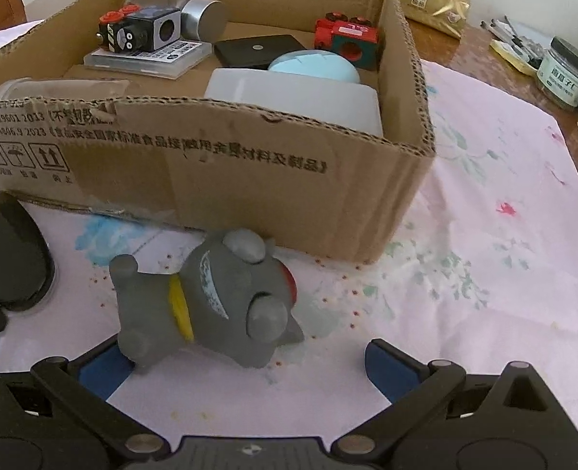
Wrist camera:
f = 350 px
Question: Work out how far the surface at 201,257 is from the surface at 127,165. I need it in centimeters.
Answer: They're about 5.9 centimeters apart.

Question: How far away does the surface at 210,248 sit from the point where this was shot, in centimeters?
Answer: The surface at 210,248 sits about 11.7 centimeters away.

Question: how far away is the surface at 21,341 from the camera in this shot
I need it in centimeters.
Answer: Around 13.2 centimeters.

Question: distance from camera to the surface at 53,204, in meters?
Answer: Somewhere near 0.173 meters.

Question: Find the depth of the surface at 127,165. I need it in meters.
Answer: 0.139 meters from the camera.

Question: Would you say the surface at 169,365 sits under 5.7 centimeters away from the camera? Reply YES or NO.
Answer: NO

